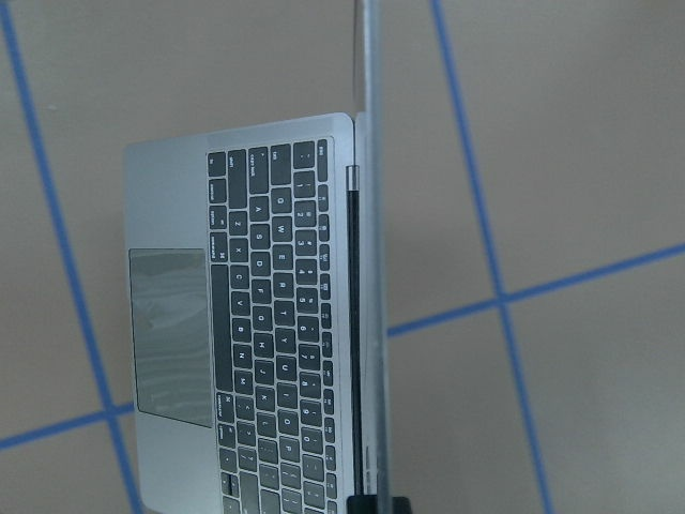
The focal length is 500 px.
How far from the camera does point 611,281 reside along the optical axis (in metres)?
0.497

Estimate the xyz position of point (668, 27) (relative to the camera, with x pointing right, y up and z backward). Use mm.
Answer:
(326, 232, -493)

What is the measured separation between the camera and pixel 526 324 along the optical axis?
490mm

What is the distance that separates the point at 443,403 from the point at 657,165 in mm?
320

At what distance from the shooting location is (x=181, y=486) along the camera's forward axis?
1.054 ft

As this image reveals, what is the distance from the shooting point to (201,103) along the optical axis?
1.501 feet

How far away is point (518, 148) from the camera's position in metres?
0.484

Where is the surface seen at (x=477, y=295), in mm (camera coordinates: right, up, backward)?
(132, -35, -485)

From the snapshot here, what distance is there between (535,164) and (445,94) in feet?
0.365

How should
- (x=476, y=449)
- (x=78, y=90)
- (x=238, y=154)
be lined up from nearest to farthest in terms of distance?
(x=238, y=154), (x=78, y=90), (x=476, y=449)

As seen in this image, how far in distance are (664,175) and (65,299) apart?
23.22 inches

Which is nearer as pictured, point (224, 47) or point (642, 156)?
point (224, 47)

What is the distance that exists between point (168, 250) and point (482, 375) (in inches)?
12.75

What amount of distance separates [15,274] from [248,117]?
0.836 feet

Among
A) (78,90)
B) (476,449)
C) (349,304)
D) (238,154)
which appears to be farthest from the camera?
(476,449)

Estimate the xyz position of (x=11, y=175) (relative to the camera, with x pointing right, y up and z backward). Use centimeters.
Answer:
(-29.7, 7.5, -44.4)

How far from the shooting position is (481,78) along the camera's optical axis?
0.479 meters

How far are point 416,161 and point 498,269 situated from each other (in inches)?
5.20

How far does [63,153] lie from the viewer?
1.469 feet

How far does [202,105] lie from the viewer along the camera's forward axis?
458mm

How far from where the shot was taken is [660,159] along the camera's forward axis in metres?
0.497

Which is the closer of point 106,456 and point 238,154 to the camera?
point 238,154
